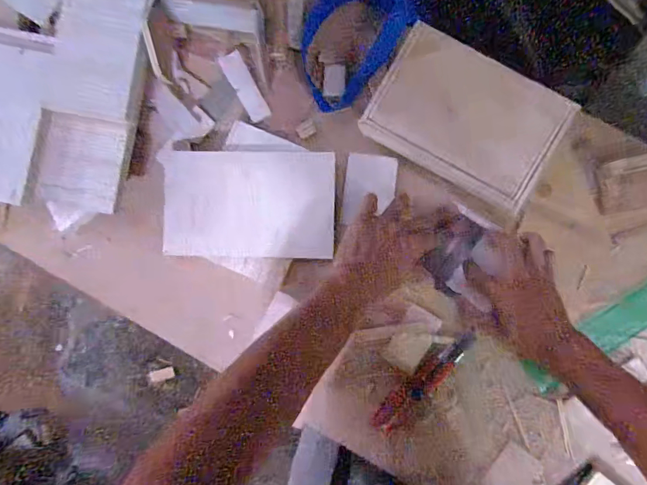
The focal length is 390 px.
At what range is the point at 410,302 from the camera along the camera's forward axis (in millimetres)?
504

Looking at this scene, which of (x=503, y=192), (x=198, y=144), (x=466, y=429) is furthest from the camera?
(x=198, y=144)

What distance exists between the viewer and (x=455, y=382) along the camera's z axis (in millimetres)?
495

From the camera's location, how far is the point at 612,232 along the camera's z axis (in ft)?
1.502

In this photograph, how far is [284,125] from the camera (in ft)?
1.733

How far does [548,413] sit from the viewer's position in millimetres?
471

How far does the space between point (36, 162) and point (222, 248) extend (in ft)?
0.819

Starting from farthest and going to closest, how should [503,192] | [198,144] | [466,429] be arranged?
[198,144], [466,429], [503,192]

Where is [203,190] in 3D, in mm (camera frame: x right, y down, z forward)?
(-153, -68, 531)

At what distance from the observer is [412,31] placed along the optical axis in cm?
46.0

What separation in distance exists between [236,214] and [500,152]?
1.101 ft

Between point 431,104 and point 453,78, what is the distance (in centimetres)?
3.8

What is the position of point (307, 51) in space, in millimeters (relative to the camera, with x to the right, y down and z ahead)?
(-19, -249, 518)

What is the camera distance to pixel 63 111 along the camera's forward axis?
50.8 centimetres

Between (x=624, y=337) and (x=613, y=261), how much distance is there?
0.095 m

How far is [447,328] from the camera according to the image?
49.3cm

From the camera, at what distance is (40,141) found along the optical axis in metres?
0.523

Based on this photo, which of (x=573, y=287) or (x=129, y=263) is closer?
(x=573, y=287)

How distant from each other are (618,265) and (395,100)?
1.127 ft

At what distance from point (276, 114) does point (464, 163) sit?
0.836 ft

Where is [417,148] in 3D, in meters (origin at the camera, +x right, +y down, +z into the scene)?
(0.115, -0.115, 0.470)

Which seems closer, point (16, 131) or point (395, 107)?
point (395, 107)

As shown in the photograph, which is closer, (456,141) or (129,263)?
(456,141)
